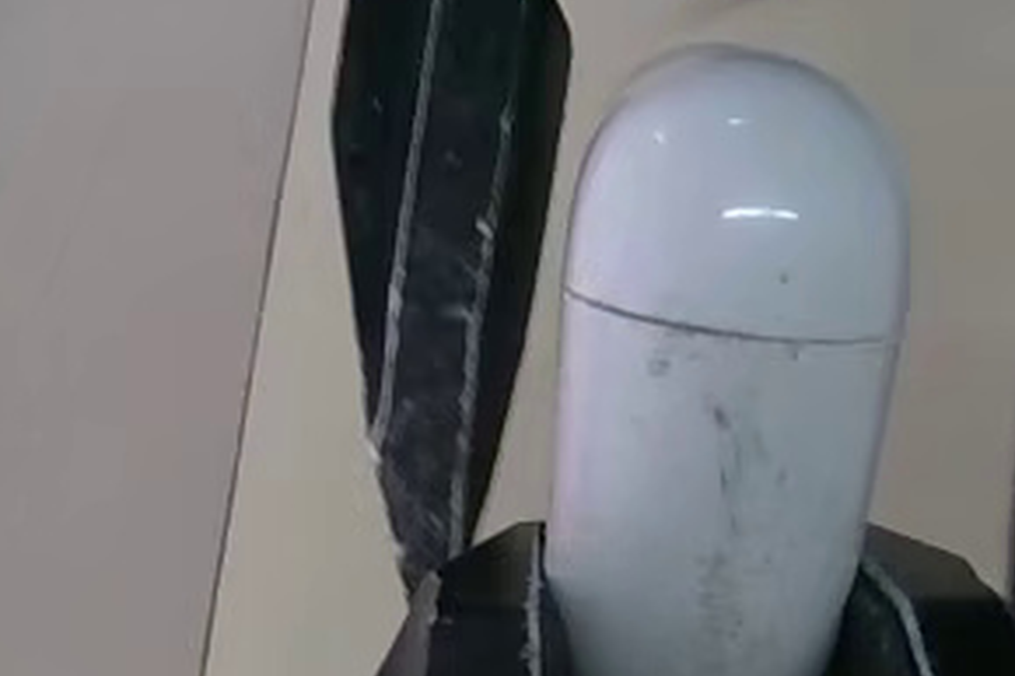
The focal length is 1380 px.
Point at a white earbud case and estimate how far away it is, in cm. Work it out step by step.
Pixel: (722, 429)
Edges: (558, 386), (883, 413)
Size in the image = √((883 − 558)² + (413 − 386)²) = 326 px
Real size ≈ 1.9 cm
Distance = focal length × real size / size in the image = 1380 × 1.9 / 326 = 8.0 cm
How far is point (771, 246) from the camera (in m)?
0.08
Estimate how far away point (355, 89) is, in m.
0.10
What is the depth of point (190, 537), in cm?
25.9
